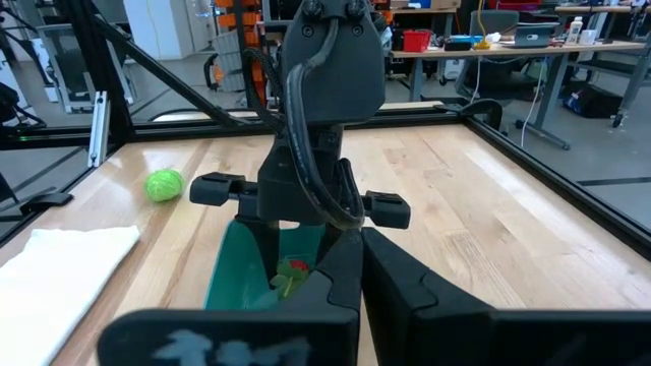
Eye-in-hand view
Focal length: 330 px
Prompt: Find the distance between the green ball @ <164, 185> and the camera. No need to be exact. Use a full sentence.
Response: The green ball @ <164, 185> has a depth from the camera of 46 centimeters.

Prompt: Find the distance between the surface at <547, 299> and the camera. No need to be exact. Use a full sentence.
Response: The surface at <547, 299> has a depth from the camera of 31 centimeters.

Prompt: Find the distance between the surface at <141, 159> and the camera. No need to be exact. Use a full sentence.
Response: The surface at <141, 159> has a depth from the camera of 61 centimeters.

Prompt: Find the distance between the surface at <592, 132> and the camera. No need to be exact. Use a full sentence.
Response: The surface at <592, 132> has a depth from the camera of 303 centimeters.

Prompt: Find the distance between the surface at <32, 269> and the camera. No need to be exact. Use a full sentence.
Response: The surface at <32, 269> has a depth from the camera of 34 centimeters.

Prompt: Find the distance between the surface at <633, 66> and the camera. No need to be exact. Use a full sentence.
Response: The surface at <633, 66> has a depth from the camera of 311 centimeters.

